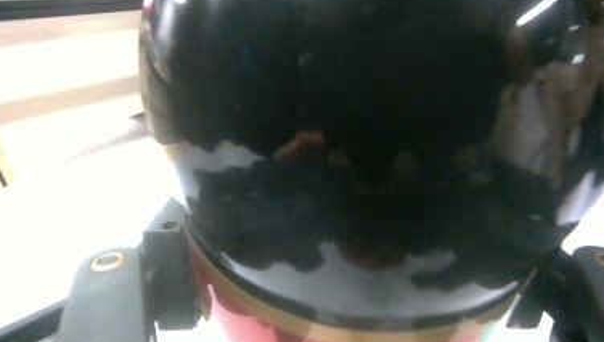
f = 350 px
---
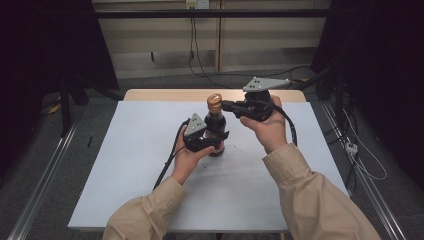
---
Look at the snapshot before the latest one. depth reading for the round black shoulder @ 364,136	1.7 in.
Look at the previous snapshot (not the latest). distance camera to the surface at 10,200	11.9 in.
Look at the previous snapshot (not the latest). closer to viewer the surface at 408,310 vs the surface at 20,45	The surface at 408,310.
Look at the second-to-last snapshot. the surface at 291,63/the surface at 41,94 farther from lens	The surface at 41,94.
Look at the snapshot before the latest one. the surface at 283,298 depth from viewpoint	2.6 in.
